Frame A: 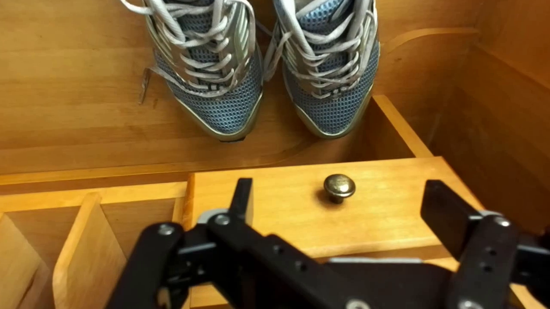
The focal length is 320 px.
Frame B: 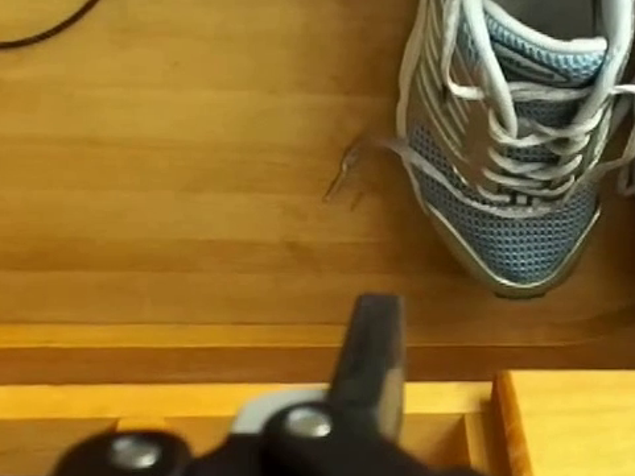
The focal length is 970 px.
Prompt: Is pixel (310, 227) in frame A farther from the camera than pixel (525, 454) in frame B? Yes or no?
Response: No.

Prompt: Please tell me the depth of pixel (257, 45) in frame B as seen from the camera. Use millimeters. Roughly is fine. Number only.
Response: 483

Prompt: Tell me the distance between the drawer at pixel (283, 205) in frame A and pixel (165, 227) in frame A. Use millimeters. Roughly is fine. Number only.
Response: 117

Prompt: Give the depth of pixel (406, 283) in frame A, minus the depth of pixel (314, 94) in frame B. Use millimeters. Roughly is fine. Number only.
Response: -413

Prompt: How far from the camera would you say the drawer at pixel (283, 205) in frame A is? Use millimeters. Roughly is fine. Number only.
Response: 215

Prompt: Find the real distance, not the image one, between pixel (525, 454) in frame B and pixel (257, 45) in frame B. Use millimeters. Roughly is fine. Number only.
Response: 240

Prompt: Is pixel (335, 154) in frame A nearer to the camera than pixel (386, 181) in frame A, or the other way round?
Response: pixel (386, 181) in frame A

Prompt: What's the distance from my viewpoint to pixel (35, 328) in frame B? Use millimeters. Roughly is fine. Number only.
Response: 594

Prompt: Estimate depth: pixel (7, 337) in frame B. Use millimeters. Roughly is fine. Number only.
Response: 592

